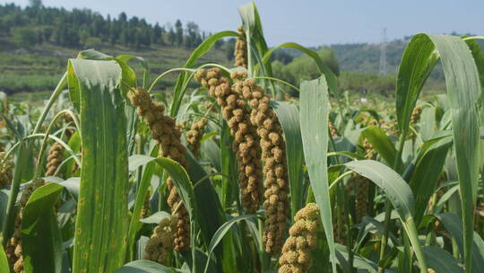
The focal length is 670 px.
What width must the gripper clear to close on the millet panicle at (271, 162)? approximately 24 mm
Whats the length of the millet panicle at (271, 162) approximately 220 mm
